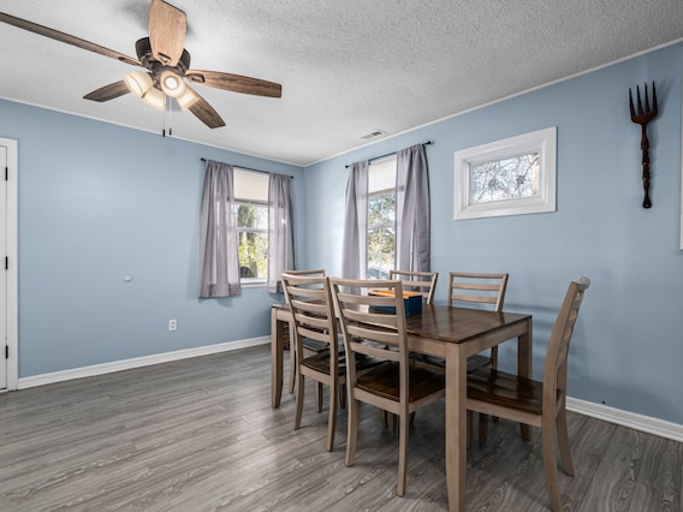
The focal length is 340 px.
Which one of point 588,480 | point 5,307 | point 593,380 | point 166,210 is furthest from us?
point 166,210

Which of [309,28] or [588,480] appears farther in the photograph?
[309,28]

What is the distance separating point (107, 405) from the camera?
276 cm

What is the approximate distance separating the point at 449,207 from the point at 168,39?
2605mm

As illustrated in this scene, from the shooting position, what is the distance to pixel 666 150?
86.3 inches

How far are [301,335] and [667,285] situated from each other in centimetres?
243

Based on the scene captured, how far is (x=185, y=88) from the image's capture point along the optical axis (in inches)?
83.3

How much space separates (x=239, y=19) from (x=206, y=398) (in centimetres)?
276

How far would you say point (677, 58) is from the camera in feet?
7.07

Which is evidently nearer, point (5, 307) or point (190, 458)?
point (190, 458)

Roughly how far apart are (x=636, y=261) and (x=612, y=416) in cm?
111

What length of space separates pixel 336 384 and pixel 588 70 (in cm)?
288

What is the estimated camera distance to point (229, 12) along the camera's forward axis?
76.7 inches

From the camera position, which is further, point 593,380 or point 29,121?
point 29,121

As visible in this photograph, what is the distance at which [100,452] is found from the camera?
2.09 m

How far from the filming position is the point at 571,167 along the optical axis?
102 inches

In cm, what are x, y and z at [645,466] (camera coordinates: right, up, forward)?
(168, -117, 186)

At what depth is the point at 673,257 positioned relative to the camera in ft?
7.11

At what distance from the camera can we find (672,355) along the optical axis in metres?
2.17

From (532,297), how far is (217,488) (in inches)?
101

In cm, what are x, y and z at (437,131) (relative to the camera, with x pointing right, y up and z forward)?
(98, 128, 349)

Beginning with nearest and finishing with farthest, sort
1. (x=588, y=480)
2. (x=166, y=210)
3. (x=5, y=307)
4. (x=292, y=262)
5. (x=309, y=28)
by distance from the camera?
(x=588, y=480) < (x=309, y=28) < (x=5, y=307) < (x=166, y=210) < (x=292, y=262)

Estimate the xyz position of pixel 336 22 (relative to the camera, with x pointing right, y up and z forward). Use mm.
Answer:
(-31, 1392, 2038)
